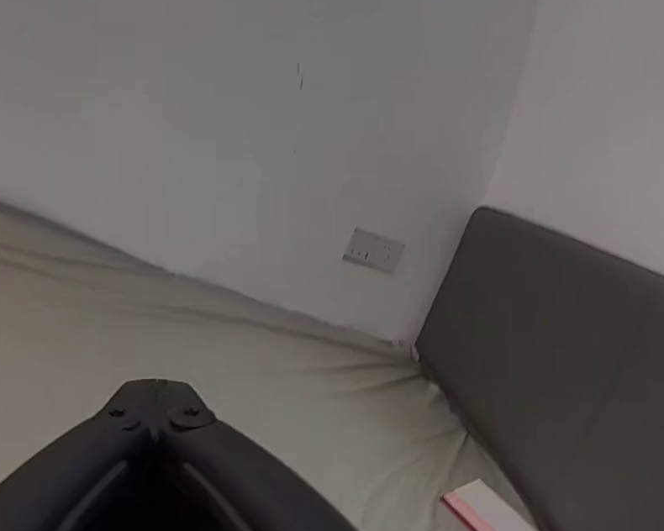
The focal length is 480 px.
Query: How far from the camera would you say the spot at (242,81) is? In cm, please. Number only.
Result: 121.4
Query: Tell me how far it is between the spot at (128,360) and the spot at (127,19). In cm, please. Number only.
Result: 90.2
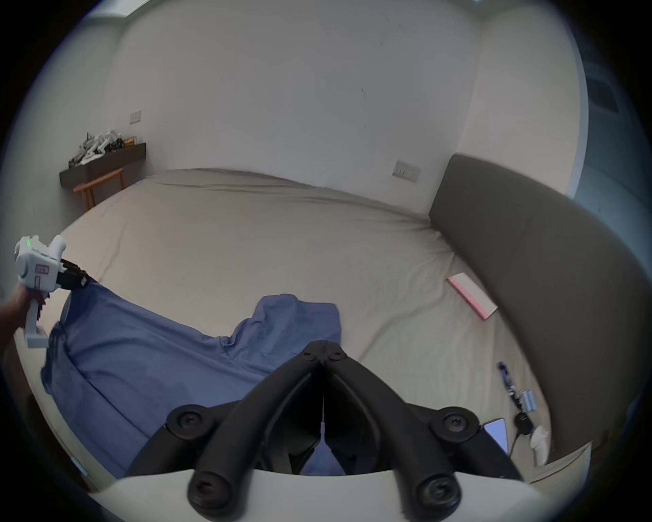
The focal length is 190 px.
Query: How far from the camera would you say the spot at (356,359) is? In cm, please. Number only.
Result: 32.9
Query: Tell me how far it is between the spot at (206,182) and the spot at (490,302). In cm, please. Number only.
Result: 147.1
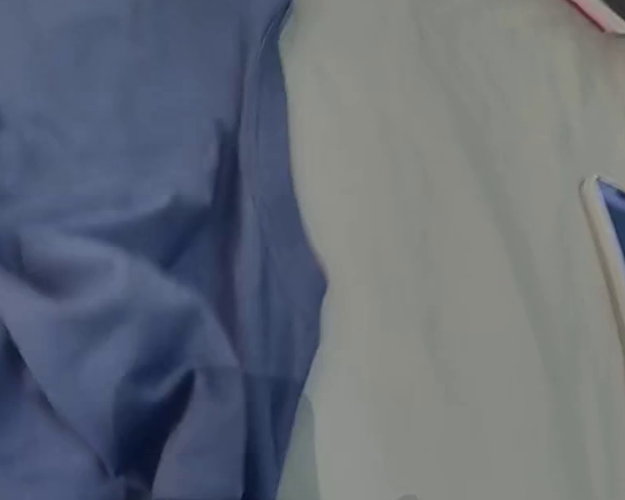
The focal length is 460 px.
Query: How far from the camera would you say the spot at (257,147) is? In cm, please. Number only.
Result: 19.9
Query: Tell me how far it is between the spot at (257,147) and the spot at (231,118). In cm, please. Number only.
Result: 2.3
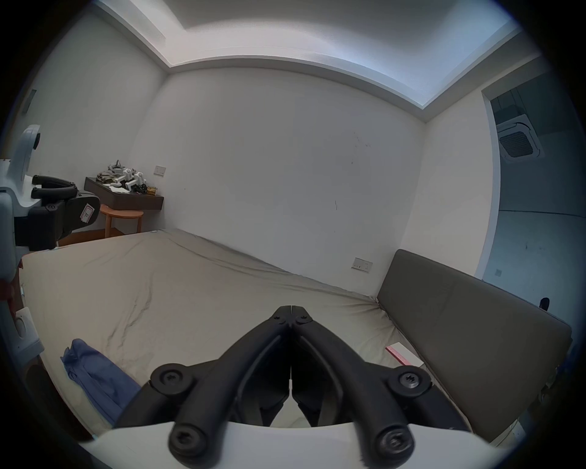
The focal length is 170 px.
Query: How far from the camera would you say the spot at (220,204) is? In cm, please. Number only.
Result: 140.9
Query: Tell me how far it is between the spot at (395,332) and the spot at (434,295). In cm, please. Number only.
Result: 34.5
